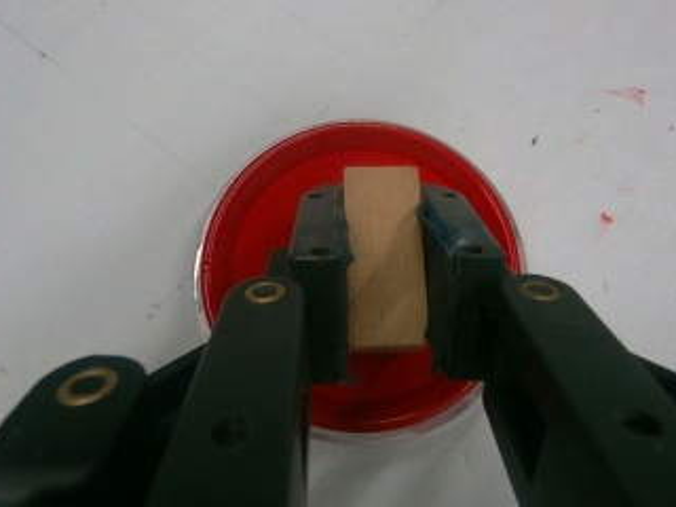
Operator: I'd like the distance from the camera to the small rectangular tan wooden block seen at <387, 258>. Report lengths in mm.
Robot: 94 millimetres
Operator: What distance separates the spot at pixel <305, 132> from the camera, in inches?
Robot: 4.5 inches
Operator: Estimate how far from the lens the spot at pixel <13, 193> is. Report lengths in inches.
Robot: 5.1 inches
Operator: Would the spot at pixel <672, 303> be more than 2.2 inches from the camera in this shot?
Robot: yes
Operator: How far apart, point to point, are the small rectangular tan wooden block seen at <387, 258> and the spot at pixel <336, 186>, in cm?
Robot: 2.8 centimetres
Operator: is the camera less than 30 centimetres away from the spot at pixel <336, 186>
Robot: yes
